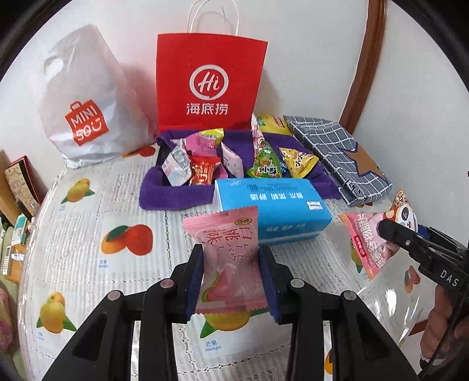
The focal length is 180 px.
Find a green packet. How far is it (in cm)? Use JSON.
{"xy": [266, 166], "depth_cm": 32.5}
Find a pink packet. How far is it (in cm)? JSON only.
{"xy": [232, 283], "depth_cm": 10.2}
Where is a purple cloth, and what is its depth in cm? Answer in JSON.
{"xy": [157, 195], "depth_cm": 25.1}
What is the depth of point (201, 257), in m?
0.101
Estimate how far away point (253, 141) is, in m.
0.405
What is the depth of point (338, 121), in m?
0.607
